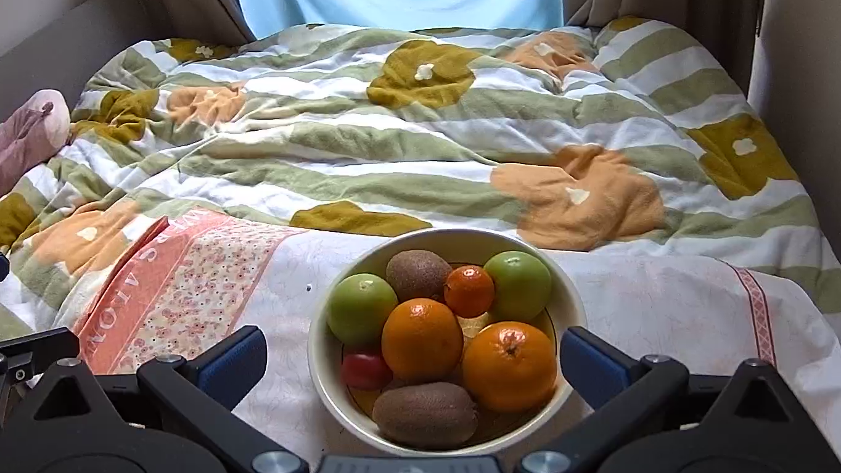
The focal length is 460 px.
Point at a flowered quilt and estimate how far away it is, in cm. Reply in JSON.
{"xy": [613, 138], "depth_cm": 77.8}
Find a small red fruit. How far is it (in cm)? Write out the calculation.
Location: (363, 369)
Edge pixels: (340, 370), (391, 370)
Size in the image = 391 − 340 = 51 px
Actual size ≈ 3.7 cm
Distance from the camera = focal length × actual size ÷ size in the image = 460 × 3.7 ÷ 51 = 33.4 cm
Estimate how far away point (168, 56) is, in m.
1.312
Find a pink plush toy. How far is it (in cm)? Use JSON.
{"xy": [34, 132], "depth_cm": 87.3}
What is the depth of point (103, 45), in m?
1.261
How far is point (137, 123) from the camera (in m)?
1.050
